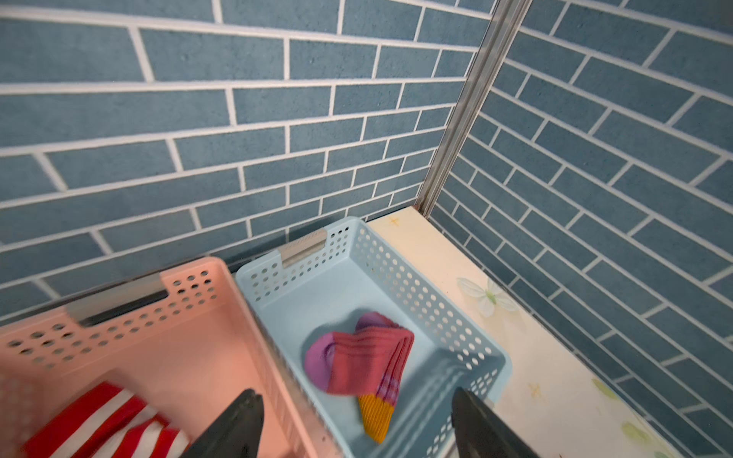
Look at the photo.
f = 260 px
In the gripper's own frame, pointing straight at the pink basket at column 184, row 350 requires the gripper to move down.
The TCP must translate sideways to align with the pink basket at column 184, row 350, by 21.4 centimeters left.
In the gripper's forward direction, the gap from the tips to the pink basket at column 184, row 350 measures 16.6 centimeters.
